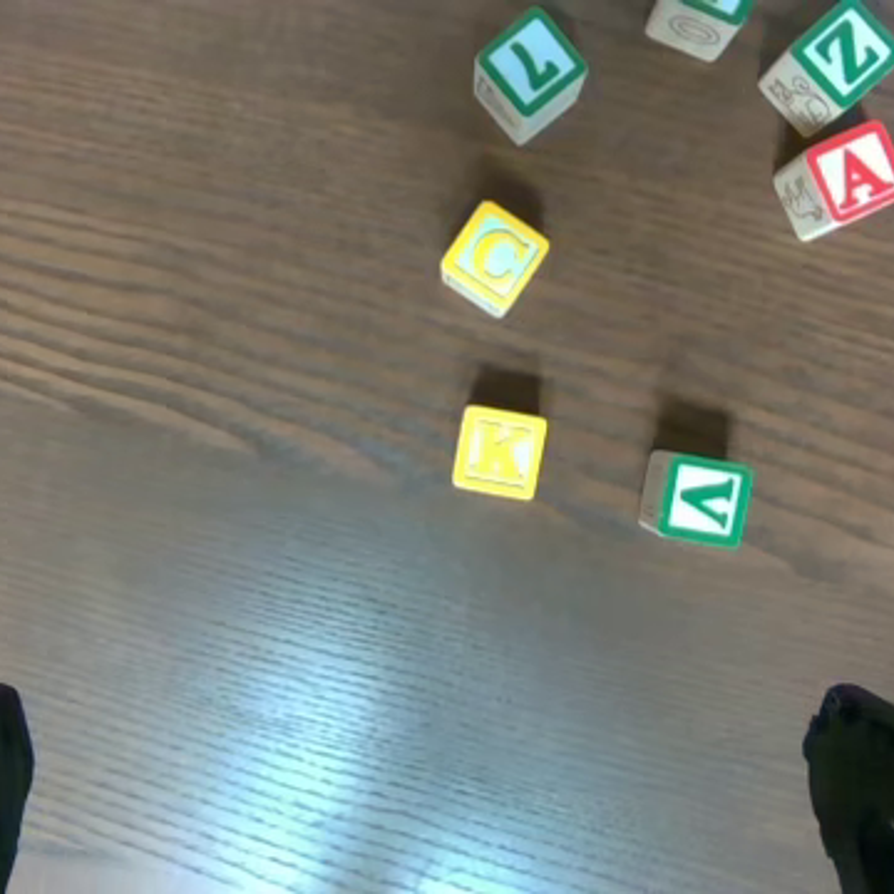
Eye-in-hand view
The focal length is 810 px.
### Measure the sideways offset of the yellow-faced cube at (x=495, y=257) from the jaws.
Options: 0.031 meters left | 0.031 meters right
0.031 meters right

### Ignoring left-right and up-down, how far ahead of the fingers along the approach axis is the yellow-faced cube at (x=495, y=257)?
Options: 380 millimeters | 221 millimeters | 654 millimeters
221 millimeters

